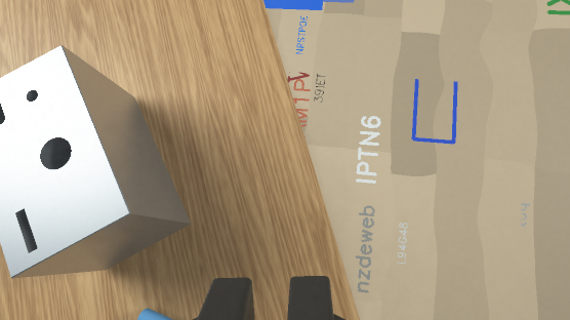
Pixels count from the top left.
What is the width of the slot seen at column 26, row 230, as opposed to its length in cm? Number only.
0.5
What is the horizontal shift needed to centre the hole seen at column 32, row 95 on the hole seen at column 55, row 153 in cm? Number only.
3.7
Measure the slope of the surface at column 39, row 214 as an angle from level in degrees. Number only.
0
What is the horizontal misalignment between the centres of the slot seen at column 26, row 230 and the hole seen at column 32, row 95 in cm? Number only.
7.2
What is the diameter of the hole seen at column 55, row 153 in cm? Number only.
1.7
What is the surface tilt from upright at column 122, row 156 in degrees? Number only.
0
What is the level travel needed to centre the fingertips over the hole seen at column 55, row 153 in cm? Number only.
14.3
